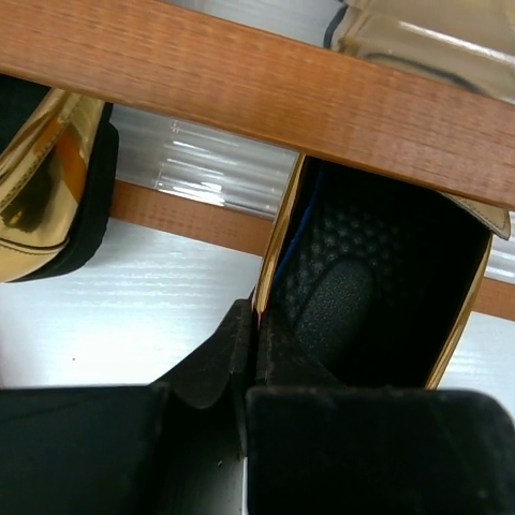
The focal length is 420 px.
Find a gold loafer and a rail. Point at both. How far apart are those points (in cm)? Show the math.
Gold loafer: pixel (381, 267), depth ≈ 19.1 cm
Rail: pixel (307, 97), depth ≈ 8.1 cm
Difference across the image ≈ 5.4 cm
Depth difference = 19.1 − 8.1 = 11.0 cm
Distance = √(difference across the image² + depth difference²) = √(5.4² + 11.0²) = 12.3 cm
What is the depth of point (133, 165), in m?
0.227
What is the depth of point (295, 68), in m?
0.080
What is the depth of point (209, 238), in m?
0.226
